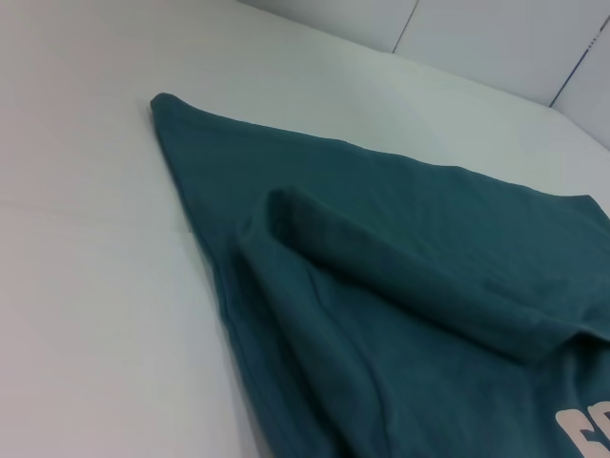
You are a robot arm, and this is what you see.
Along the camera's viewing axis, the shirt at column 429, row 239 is 0.463 m out.
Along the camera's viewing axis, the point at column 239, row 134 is 0.481 m out.
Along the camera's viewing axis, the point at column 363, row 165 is 0.531 m out.
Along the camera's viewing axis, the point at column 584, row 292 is 0.499 m out.
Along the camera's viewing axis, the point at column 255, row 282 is 0.328 m out.
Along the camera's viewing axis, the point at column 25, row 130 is 0.367 m out.
